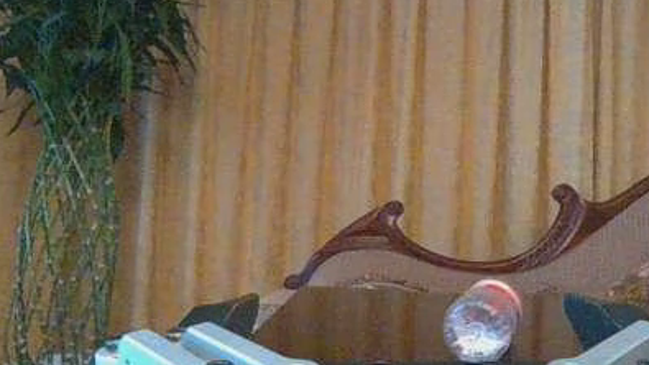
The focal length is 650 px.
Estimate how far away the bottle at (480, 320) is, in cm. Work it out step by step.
True span ≈ 6.3 cm
Edges: (451, 306), (513, 336)
Apparent span = sqrt((513 - 451)^2 + (336 - 306)^2) = 69 px
Depth = focal length * true span / apparent span = 650 * 6.3 / 69 = 59.3 cm
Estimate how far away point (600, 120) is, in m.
2.69
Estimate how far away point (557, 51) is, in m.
2.64
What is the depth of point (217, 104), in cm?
273.1
